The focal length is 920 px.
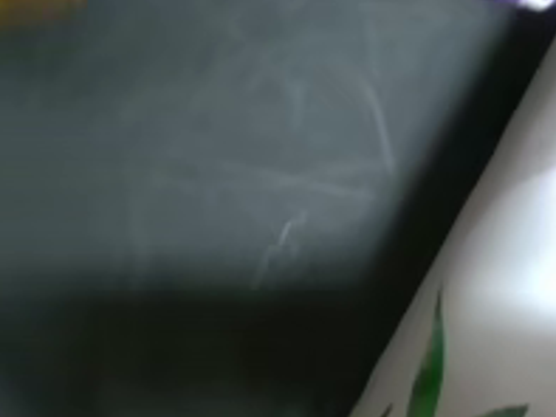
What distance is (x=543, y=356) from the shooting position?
95 mm

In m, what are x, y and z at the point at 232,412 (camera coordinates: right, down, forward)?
(-0.006, 0.027, 0.118)

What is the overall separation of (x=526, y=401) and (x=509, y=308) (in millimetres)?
10

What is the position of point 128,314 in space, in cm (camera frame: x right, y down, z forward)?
(-1.8, 1.3, 11.6)

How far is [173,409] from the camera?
11.8 centimetres

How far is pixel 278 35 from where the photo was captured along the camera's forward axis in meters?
0.113

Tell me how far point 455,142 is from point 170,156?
0.036 meters

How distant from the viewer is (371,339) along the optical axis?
0.391ft

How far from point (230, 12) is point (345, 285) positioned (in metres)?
0.037

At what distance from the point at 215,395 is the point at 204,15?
0.156ft

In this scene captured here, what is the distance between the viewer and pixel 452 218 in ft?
0.389

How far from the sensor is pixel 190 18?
112 millimetres

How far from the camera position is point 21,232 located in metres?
0.113

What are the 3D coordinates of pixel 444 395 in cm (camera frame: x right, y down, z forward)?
(1.9, 2.1, 10.0)

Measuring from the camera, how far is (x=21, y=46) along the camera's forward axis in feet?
0.362

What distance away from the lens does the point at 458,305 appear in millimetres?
103
